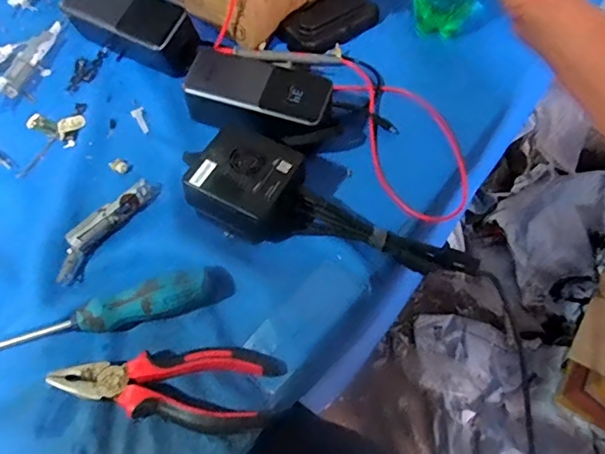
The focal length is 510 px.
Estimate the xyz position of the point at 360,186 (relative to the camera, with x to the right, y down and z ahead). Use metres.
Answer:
(0.053, -0.037, 0.469)

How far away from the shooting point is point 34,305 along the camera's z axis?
39.9 cm

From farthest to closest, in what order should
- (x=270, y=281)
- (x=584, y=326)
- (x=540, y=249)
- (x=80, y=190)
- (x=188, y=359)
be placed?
(x=540, y=249)
(x=584, y=326)
(x=80, y=190)
(x=270, y=281)
(x=188, y=359)

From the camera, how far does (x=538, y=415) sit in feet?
3.11

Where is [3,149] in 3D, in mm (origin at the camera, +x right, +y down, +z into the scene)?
(-276, -71, 474)

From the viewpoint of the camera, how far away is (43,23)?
56.4 cm

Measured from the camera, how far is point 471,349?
1003 mm

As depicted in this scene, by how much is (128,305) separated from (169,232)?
72 mm

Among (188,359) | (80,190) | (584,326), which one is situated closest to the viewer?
(188,359)

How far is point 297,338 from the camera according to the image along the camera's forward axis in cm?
39.1

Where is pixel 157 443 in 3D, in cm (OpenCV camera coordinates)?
(-10.1, 15.0, 35.7)

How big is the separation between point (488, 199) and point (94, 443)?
0.78 metres

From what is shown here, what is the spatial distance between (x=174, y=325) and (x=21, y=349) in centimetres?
11.2

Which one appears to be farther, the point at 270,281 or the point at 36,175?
the point at 36,175

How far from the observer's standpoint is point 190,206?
0.44 m

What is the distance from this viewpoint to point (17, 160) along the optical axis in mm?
470

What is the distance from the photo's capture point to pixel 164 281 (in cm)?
38.8

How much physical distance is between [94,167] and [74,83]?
0.370ft

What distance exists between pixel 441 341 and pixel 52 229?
78.0 cm

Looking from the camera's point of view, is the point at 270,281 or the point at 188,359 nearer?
the point at 188,359

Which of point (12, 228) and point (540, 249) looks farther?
point (540, 249)

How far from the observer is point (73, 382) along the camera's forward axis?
362 millimetres

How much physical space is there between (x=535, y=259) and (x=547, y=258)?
23 mm
